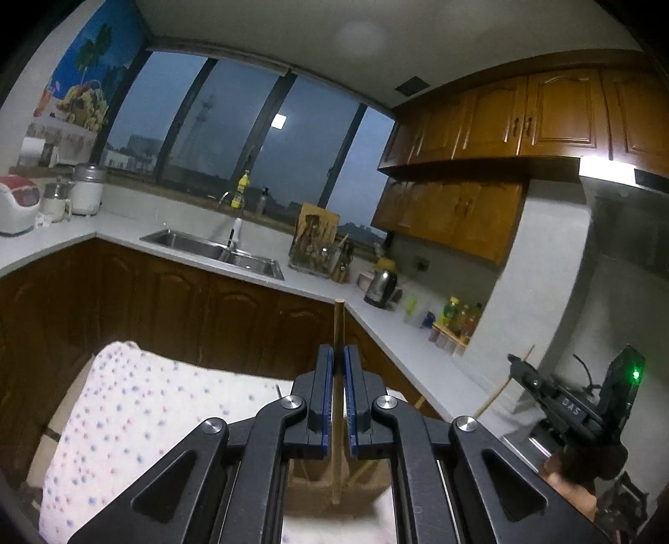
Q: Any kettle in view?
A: yep
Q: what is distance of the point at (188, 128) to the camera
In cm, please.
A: 141 centimetres
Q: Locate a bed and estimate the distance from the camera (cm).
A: no bed in this image
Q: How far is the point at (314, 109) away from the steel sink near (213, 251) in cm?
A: 131 centimetres
